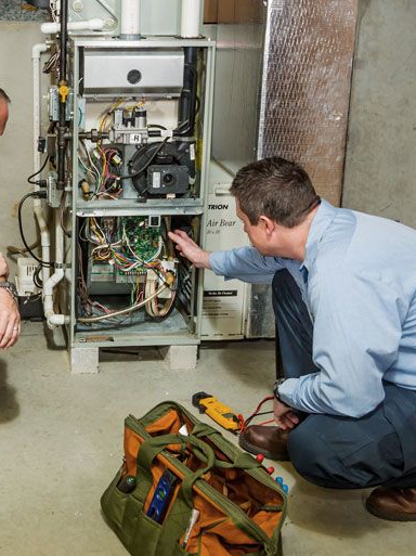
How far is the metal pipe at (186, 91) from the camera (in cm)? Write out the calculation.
Edge pixels: (193, 47), (184, 135)
True size across the view ≈ 31.9 cm
Size in the image = √((193 - 184)² + (135 - 47)²) = 88 px
Focal length ≈ 890 px
Depth = focal length · true size / size in the image = 890 · 31.9 / 88 = 322.6 cm
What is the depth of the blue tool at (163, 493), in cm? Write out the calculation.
Edge pixels: (171, 471), (153, 520)
True size across the view ≈ 13.1 cm
Size in the image = √((171 - 153)² + (520 - 471)²) = 52 px
Depth = focal length · true size / size in the image = 890 · 13.1 / 52 = 224.2 cm
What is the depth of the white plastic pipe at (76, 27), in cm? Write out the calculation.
Edge pixels: (40, 28), (105, 24)
True size across the view ≈ 23.5 cm
Size in the image = √((105 - 40)² + (28 - 24)²) = 65 px
Depth = focal length · true size / size in the image = 890 · 23.5 / 65 = 321.8 cm
